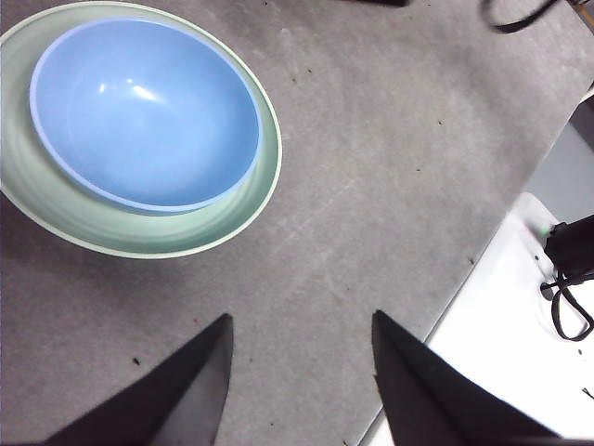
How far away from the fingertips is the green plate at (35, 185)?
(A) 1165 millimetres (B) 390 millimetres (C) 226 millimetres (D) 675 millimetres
(C)
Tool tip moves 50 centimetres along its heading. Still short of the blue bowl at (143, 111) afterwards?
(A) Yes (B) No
(B)
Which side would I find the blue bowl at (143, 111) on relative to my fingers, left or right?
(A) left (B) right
(A)
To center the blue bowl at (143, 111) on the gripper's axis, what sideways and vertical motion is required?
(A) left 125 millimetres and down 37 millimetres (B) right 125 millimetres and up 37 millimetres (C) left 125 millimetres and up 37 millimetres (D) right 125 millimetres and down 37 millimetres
(C)
